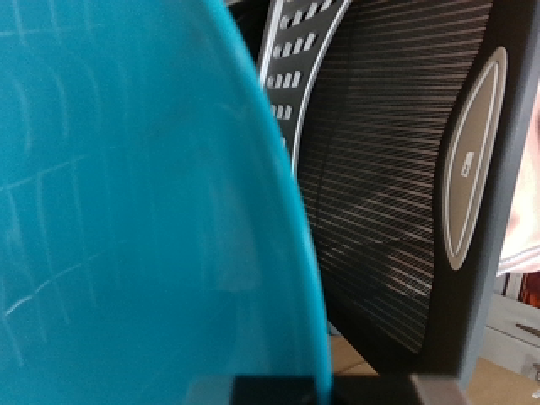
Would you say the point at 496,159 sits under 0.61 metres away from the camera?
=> Yes.
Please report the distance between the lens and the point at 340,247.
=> 0.621 metres.
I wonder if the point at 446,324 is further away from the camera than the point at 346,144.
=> No.
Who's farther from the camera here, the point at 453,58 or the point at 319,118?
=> I'd go with the point at 319,118.
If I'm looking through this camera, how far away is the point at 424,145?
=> That's 0.525 metres.
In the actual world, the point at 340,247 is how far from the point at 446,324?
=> 0.199 metres
